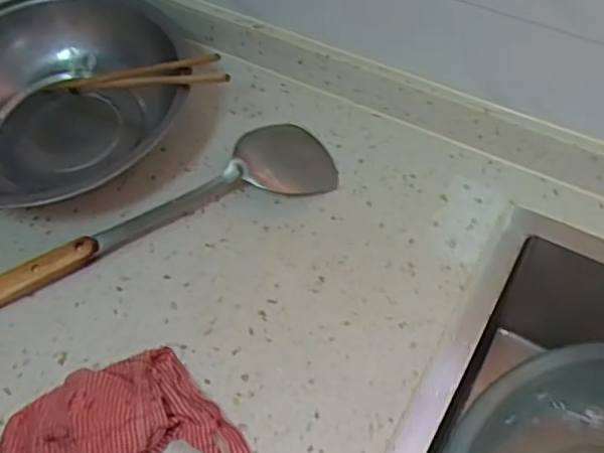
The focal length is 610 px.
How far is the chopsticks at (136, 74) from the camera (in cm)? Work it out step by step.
Endpoints: (46, 89), (228, 76)
Actual size ≈ 18.3 cm
Size in pixels = √((228 - 46)² + (89 - 76)²) = 182 px
Depth = focal length × actual size / size in pixels = 610 × 18.3 / 182 = 61.3 cm
